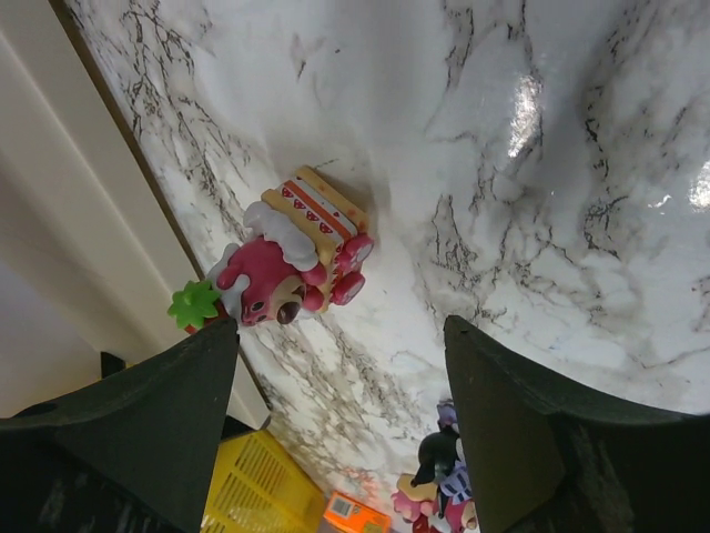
Query: Measured side to side, is the toy at (306, 249) larger than 100 mm? Return a boolean.
Result: false
